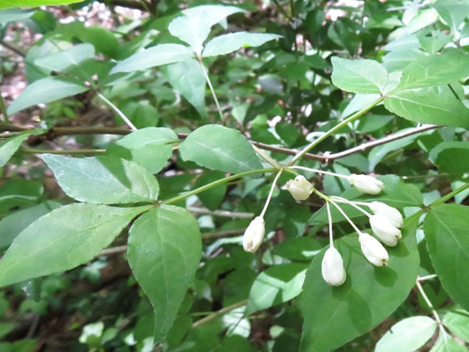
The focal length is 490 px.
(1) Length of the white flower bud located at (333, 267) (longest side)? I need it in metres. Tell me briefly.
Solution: 0.012 meters or so.
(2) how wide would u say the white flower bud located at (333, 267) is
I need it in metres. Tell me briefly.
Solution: I'd estimate 0.006 meters.
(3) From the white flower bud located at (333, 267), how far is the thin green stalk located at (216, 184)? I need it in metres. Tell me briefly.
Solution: Roughly 0.047 meters.
